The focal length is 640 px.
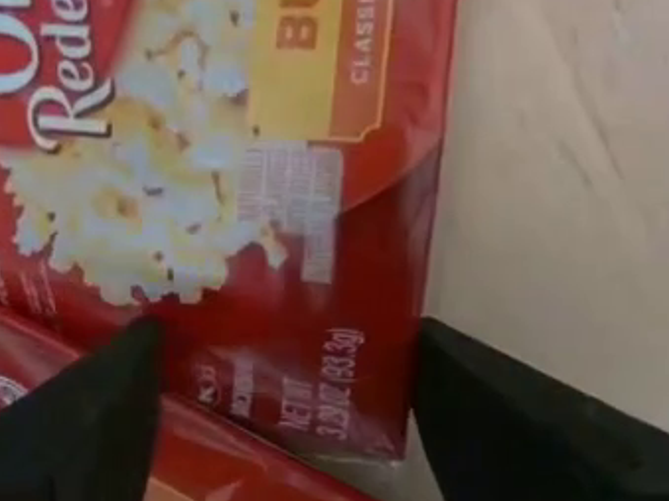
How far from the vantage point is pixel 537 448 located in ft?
0.244

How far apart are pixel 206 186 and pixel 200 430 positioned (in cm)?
3.9

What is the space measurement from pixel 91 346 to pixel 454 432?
5.8 centimetres

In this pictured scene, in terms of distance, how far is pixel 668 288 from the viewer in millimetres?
108

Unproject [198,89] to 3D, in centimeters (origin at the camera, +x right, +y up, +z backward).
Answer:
(-2.1, 2.5, -9.6)

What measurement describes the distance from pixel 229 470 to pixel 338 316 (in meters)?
0.030

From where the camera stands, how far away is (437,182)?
0.100 metres

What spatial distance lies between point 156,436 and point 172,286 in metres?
0.023

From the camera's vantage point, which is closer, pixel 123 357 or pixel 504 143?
pixel 123 357

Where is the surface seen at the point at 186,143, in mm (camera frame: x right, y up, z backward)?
(-23, 17, -97)

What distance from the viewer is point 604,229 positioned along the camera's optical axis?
0.108m

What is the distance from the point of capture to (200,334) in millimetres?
101

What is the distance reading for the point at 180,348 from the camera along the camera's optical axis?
0.102 metres

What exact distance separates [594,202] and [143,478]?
0.081 metres

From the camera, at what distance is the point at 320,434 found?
0.337 feet

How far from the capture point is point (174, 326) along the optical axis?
0.101 meters

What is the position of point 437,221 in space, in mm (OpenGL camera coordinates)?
(17, 5, -111)

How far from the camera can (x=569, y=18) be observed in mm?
105

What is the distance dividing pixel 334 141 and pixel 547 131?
35 mm
